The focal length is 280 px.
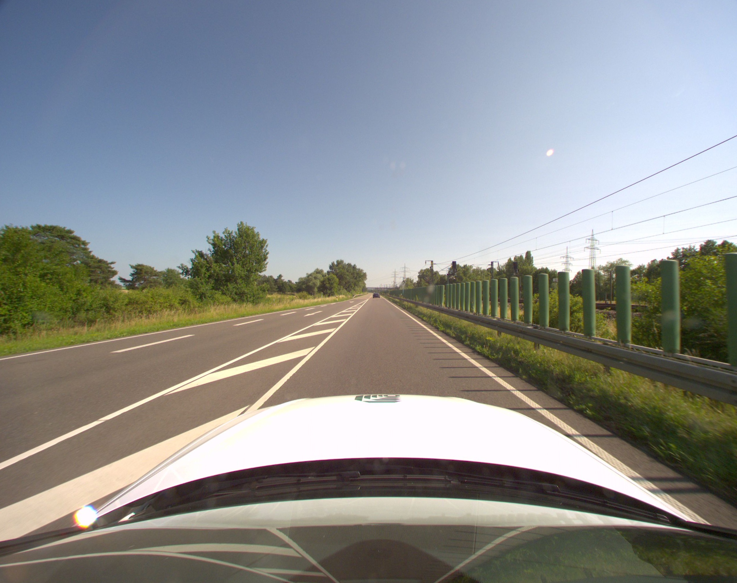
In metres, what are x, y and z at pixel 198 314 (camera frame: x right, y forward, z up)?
(-10.93, 17.19, -1.51)

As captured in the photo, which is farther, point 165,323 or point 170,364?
point 165,323

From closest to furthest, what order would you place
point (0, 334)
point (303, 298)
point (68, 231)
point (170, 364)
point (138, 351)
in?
point (170, 364) → point (138, 351) → point (0, 334) → point (303, 298) → point (68, 231)

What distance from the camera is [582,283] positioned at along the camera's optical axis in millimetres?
4942

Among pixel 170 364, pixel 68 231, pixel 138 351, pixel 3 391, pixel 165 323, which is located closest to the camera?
pixel 3 391

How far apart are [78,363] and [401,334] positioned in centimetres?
849

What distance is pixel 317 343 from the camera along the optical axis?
8186 mm

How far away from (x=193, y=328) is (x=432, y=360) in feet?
36.9

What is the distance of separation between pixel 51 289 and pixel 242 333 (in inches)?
318

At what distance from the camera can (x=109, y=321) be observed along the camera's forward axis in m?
12.2

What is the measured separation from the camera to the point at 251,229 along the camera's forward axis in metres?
24.4

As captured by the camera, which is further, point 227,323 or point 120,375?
point 227,323

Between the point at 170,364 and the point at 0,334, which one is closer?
the point at 170,364

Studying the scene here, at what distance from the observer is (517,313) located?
7.61m

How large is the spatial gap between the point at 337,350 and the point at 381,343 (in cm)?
151

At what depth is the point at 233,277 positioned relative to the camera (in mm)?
24364

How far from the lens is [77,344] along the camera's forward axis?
885cm

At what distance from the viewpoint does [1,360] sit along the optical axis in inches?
266

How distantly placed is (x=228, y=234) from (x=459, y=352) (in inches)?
911

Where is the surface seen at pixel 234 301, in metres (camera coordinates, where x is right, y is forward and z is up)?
(-13.23, 26.21, -1.08)

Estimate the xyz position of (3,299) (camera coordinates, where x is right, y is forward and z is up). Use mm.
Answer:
(-12905, 9608, -323)

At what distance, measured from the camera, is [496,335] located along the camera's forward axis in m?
8.32

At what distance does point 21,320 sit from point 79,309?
1.94 meters
